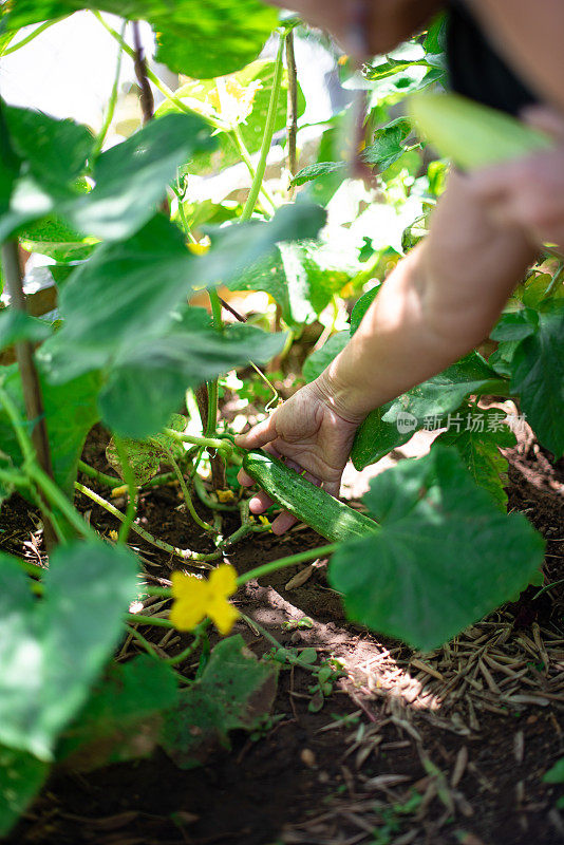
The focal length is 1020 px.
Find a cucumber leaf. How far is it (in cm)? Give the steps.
Position in the image: (433, 551)
Opposite edges: (346, 606), (520, 513)
Size in the image = √((520 - 346)² + (606 - 513)²) = 197 px
Actual size ≈ 17.3 cm
Distance from the camera = focal length · actual size / size in the image = 1020 · 17.3 / 197 = 89.6 cm
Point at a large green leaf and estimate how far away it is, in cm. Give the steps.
Position in the image: (152, 287)
Opposite edges: (38, 353), (317, 207)
Size in the image = √((317 - 38)² + (353 - 207)²) = 315 px
Actual size ≈ 25.0 cm
Distance from the camera = focal length · actual size / size in the image = 1020 · 25.0 / 315 = 81.0 cm
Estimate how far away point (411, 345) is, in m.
1.023
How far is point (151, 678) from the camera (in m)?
0.877
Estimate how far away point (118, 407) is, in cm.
84.3
